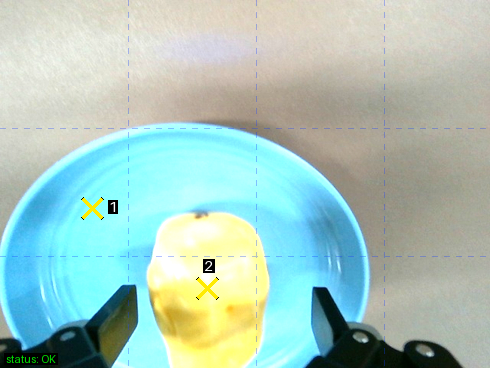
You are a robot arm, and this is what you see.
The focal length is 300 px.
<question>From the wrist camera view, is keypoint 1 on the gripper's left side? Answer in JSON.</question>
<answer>{"value": true}</answer>
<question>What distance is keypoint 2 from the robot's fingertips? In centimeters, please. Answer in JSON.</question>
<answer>{"value_cm": 3.7}</answer>
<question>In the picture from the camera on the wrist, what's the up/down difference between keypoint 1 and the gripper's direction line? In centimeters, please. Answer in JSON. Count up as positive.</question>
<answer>{"up_cm": 4.7}</answer>
